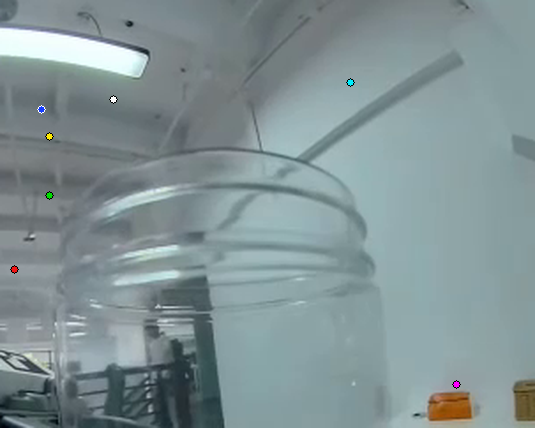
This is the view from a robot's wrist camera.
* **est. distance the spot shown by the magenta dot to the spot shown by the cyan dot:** 4.9 feet
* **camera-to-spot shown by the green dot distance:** 10.6 feet
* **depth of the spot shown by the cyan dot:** 4.7 feet
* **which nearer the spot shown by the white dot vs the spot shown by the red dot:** The spot shown by the white dot
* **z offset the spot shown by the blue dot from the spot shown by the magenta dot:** 4.9 feet
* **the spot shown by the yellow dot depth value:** 7.7 feet
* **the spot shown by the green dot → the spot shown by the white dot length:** 6.2 feet
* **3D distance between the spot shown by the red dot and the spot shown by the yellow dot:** 11.5 feet
